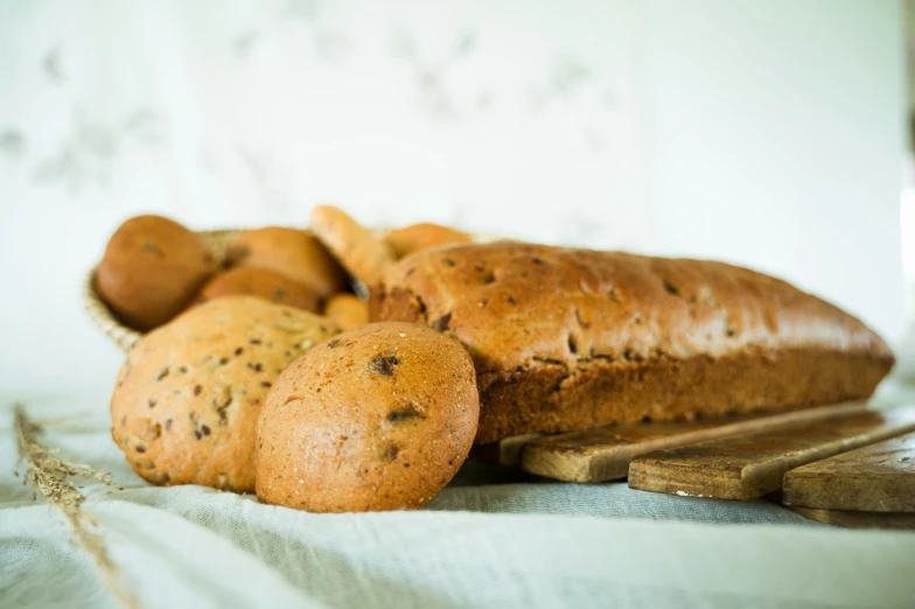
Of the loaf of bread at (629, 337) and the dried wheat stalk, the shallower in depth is the dried wheat stalk.
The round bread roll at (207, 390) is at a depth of 36.2 centimeters.
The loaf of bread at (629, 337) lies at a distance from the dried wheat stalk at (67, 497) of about 23.4 centimeters.
